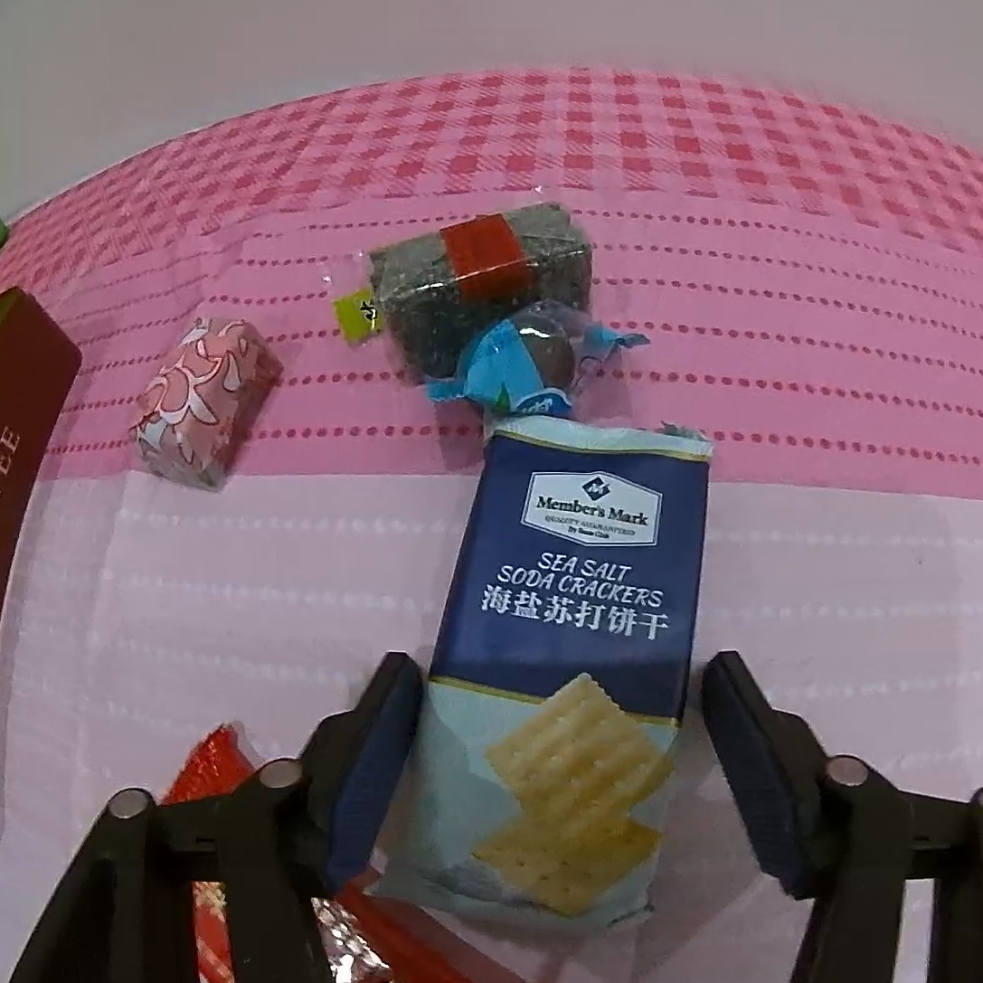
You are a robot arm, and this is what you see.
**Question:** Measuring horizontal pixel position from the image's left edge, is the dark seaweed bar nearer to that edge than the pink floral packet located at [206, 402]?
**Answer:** no

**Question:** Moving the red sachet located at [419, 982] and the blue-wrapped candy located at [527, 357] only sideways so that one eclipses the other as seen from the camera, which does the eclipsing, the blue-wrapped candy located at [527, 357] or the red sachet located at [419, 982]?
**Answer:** the red sachet

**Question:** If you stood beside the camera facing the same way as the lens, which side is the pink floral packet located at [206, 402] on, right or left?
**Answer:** left

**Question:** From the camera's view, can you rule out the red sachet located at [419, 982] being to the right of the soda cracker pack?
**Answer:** yes

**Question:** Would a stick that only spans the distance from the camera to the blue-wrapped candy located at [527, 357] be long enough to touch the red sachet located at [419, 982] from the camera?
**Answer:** yes

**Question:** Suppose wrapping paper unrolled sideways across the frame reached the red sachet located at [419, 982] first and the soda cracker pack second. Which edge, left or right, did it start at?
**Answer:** left

